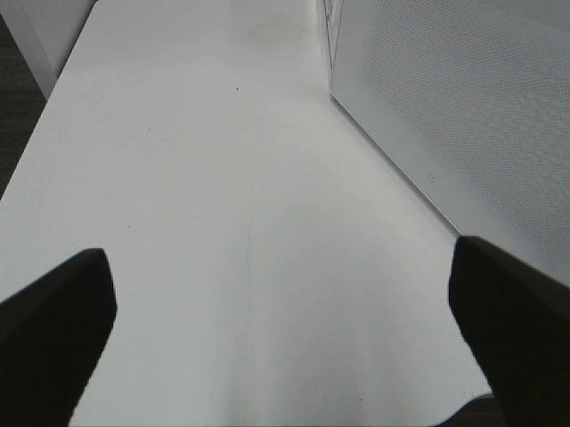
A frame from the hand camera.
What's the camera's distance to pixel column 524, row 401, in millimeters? 93 mm.
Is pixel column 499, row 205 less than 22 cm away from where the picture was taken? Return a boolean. False
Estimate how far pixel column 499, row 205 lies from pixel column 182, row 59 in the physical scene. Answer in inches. 17.3 in.
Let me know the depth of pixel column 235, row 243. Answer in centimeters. 41.9 cm.
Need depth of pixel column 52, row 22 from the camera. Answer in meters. 0.573 m.
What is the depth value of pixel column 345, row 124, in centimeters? 52.5 cm.
